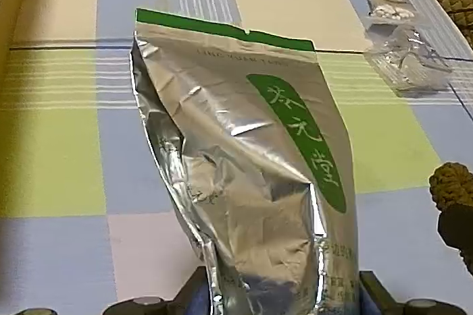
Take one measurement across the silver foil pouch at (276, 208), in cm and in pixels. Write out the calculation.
Actual span ≈ 4.7 cm
Edges: (181, 223), (354, 197)
Span in the image = sqrt((354 - 181)^2 + (223 - 197)^2) = 175 px
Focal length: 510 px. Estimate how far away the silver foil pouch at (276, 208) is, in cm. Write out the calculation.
Distance = focal length * actual span / span in the image = 510 * 4.7 / 175 = 13.7 cm
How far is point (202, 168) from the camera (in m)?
0.14
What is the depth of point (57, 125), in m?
0.35
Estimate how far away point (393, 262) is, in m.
0.37
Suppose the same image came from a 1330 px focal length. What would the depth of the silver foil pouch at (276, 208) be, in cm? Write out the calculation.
Distance = focal length * actual span / span in the image = 1330 * 4.7 / 175 = 35.7 cm
